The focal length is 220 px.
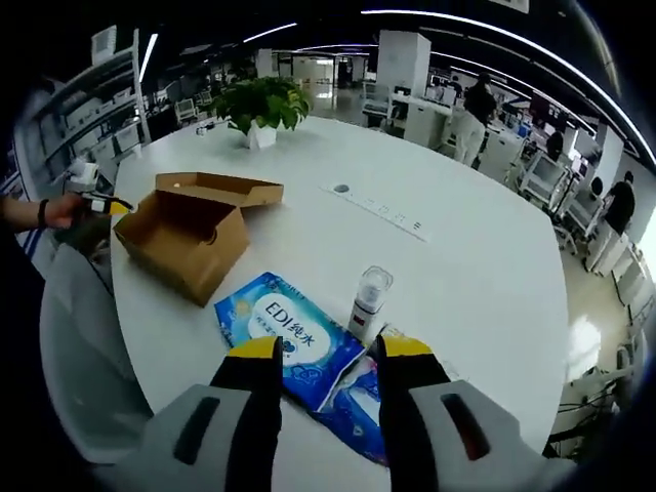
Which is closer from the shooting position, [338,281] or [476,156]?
[338,281]

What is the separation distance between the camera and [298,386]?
18.9 cm

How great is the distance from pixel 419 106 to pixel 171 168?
290.8 cm

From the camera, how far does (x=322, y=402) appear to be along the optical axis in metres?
0.18

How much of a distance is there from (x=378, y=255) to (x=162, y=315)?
1.321 feet

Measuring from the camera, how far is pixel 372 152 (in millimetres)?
741

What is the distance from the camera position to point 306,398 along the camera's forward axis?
0.18m

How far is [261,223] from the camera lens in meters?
0.44

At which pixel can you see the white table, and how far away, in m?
(461, 256), 0.385 m

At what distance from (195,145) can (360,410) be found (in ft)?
4.02

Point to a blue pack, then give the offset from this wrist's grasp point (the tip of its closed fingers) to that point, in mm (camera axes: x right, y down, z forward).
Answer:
[292,343], offset (-53, 62, 101)

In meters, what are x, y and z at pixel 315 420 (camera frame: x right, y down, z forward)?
(-0.016, 0.213, 0.193)

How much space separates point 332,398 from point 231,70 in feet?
22.94

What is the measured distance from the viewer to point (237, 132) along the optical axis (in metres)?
0.96

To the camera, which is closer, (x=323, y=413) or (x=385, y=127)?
(x=323, y=413)

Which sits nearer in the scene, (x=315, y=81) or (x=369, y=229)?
(x=369, y=229)

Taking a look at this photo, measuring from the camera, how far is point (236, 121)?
24.64 inches

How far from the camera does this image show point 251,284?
28.0cm

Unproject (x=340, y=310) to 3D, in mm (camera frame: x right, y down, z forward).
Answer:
(17, 99, 308)
